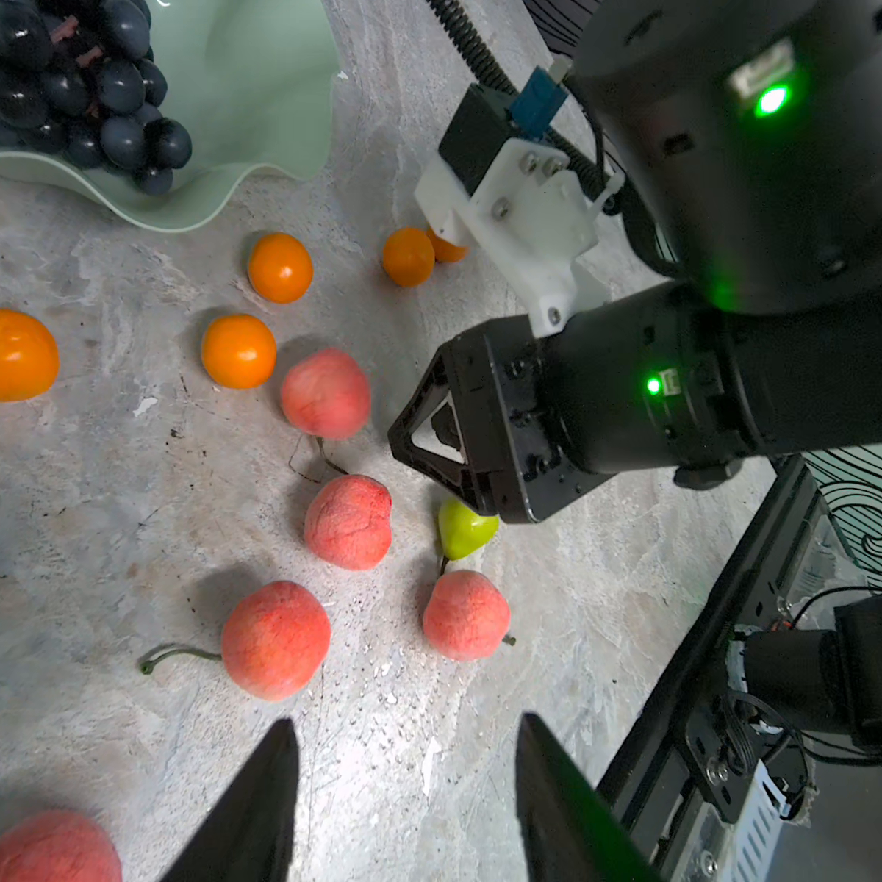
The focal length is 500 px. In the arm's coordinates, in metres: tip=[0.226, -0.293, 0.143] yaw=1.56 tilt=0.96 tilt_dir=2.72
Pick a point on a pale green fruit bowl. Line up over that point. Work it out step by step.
Pale green fruit bowl: at (248, 83)
Going straight down, the gripper lands at: (237, 704)
Error right in the image ≈ -0.036 m (measured parallel to the ground, though from here the point appears right of the landing spot)
Error up in the image ≈ 0.287 m
Image right, in the arm's axes = (cos(yaw), sin(yaw)) = (cos(1.56), sin(1.56)) = (0.011, 1.000)
Image up, in the arm's axes = (-sin(yaw), cos(yaw)) = (-1.000, 0.011)
Move = error right × image right + error up × image up = -0.036 × (0.011, 1.000) + 0.287 × (-1.000, 0.011) = (-0.287, -0.033) m
Target = tip + move = (0.226, -0.293) + (-0.287, -0.033) = (-0.061, -0.326) m
Distance to move = √((-0.287)² + (-0.033)²) = 0.289 m
Lined up before moving (within 0.02 m)? 0.289 ≥ 0.02, so no
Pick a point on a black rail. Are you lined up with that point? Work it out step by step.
Black rail: at (705, 649)
Going straight down, the gripper lands at: (237, 704)
Error right in the image ≈ 0.341 m
Error up in the image ≈ 0.023 m
Image right, in the arm's axes = (cos(yaw), sin(yaw)) = (cos(1.56), sin(1.56)) = (0.011, 1.000)
Image up, in the arm's axes = (-sin(yaw), cos(yaw)) = (-1.000, 0.011)
Move = error right × image right + error up × image up = 0.341 × (0.011, 1.000) + 0.023 × (-1.000, 0.011) = (-0.019, 0.341) m
Target = tip + move = (0.226, -0.293) + (-0.019, 0.341) = (0.207, 0.048) m
Distance to move = √((-0.019)² + 0.341²) = 0.342 m
Lined up (within 0.02 m)? 0.342 ≥ 0.02, so no
